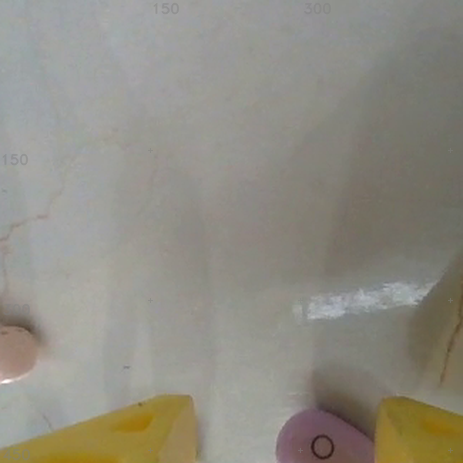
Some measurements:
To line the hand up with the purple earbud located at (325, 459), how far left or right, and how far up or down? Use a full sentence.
Centering the claw on the purple earbud located at (325, 459) means moving it 0.7 cm right and 1.3 cm down.
